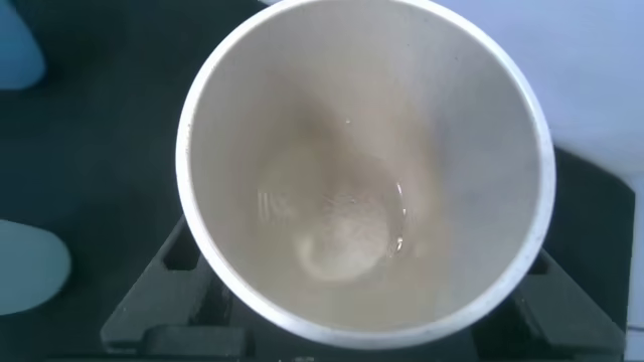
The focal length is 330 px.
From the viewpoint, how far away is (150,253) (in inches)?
12.11

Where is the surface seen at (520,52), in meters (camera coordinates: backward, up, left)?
(-0.340, 0.139, -0.211)

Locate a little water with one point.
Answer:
[346,231]

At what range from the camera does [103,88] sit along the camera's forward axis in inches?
13.47

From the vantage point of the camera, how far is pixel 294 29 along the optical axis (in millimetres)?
87

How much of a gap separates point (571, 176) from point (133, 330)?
51.8 centimetres

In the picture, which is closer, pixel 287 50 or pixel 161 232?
pixel 287 50

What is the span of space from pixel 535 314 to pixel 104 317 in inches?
13.14

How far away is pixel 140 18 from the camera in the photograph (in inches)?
14.79

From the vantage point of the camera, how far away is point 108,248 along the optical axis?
301 mm

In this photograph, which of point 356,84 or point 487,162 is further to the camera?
point 356,84

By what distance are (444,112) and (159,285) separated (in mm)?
90

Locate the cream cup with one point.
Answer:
(363,172)

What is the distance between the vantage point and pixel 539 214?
0.067m

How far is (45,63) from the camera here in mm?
336

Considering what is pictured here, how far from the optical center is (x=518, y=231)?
0.069 m

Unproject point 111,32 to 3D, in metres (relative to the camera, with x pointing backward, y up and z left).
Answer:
(-0.363, 0.171, 0.234)

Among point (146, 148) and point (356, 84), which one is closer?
point (356, 84)

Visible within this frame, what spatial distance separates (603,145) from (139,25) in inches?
22.68
